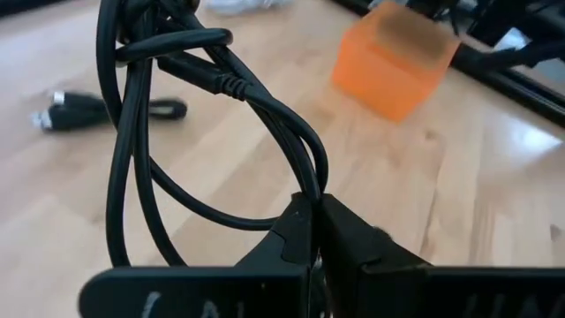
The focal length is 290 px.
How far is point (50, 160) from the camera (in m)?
0.229
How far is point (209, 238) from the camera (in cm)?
22.5
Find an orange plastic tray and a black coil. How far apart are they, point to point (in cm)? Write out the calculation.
Orange plastic tray: pixel (397, 52), depth ≈ 33.8 cm
Black coil: pixel (155, 26), depth ≈ 9.8 cm
Offset in the image plane ≈ 19.7 cm
Depth offset = 33.8 − 9.8 = 24.0 cm
Distance = √(offset in the image plane² + depth offset²) = √(19.7² + 24.0²) = 31.0 cm
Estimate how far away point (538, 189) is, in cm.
36.6
